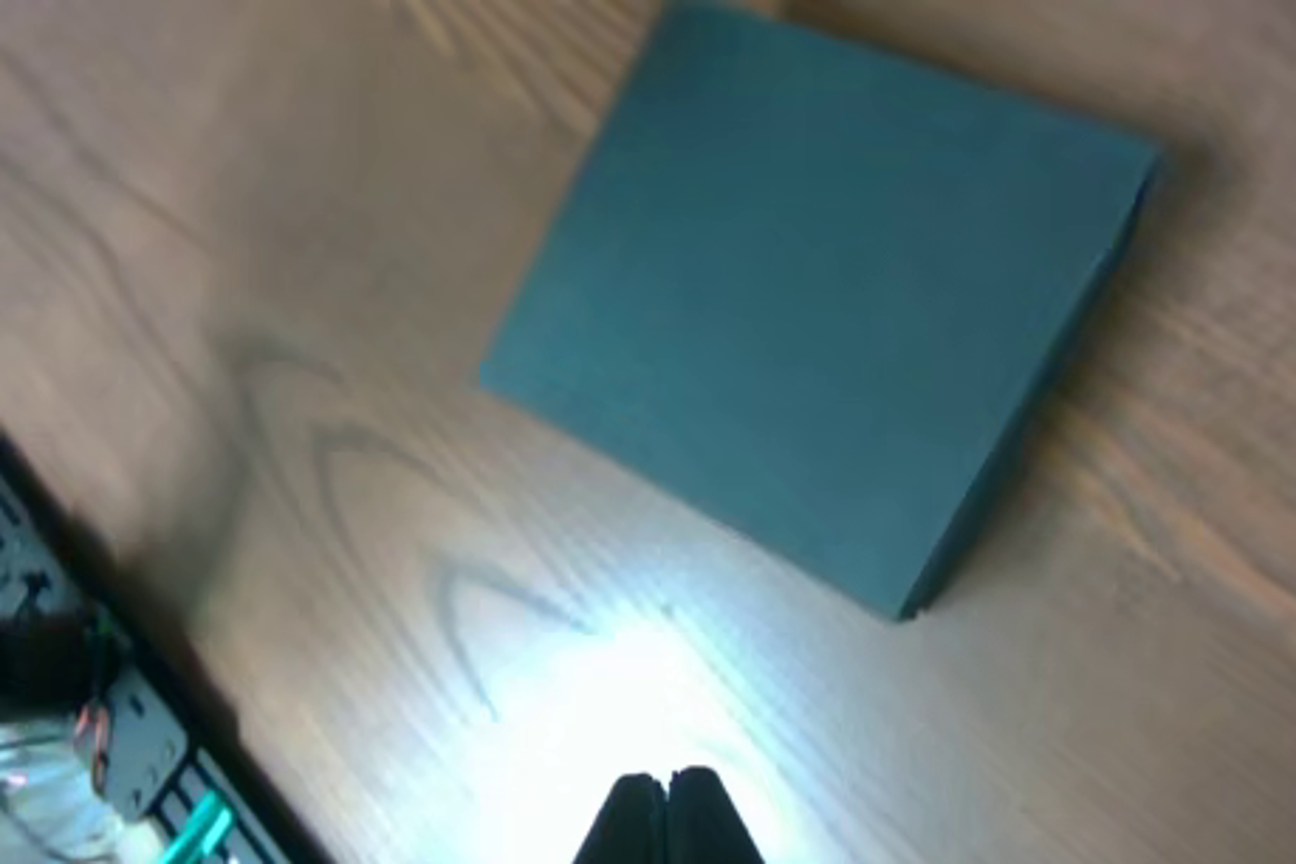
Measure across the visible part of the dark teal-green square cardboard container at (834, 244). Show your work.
Actual span ≈ 17.9 cm
Edges: (701, 507), (922, 65)
Span in pixels = sqrt((922 - 701)^2 + (507 - 65)^2) = 494 px
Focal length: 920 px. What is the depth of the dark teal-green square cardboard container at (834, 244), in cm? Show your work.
Distance from the camera = focal length * actual span / span in pixels = 920 * 17.9 / 494 = 33.3 cm
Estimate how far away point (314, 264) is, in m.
0.54
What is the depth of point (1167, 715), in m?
0.35
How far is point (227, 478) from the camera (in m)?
0.55
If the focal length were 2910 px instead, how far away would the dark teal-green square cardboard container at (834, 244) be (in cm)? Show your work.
Distance from the camera = focal length * actual span / span in pixels = 2910 * 17.9 / 494 = 105.4 cm
